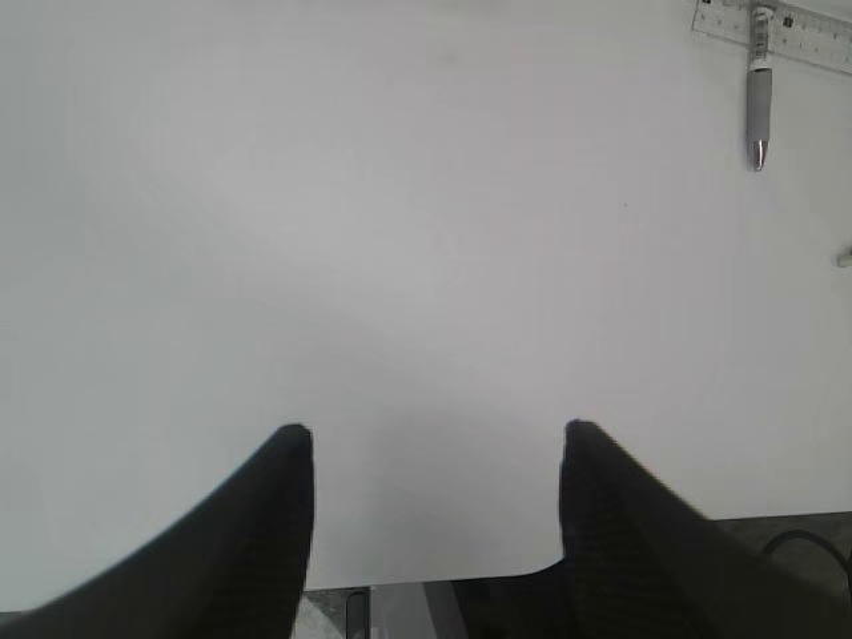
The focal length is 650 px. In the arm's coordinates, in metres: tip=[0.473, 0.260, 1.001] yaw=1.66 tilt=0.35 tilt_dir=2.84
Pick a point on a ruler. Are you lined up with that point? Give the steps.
Ruler: pixel (806, 36)
Spot straight below the gripper: (372, 336)
Offset right in the picture ≈ 0.244 m
Offset up in the picture ≈ 0.171 m
Picture right, in the arm's axes = (cos(yaw), sin(yaw)) = (cos(1.66), sin(1.66)) = (-0.089, 0.996)
Picture up, in the arm's axes = (-sin(yaw), cos(yaw)) = (-0.996, -0.089)
Move = offset right × picture right + offset up × picture up = 0.244 × (-0.089, 0.996) + 0.171 × (-0.996, -0.089) = (-0.192, 0.228) m
Goal = tip + move = (0.473, 0.260) + (-0.192, 0.228) = (0.281, 0.488) m
Length of the move = √((-0.192)² + 0.228²) = 0.298 m
Lined up (within 0.02 m)? 0.298 ≥ 0.02, so no
